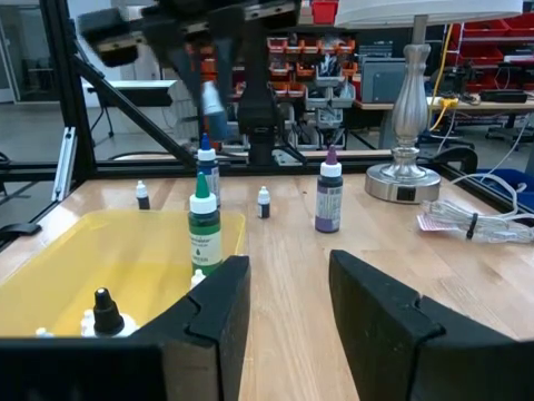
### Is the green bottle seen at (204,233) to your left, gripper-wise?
Yep.

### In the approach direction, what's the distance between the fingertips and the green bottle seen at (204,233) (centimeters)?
About 23.7 centimeters.

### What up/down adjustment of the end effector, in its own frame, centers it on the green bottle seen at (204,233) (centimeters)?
Down: 10.4 centimeters.

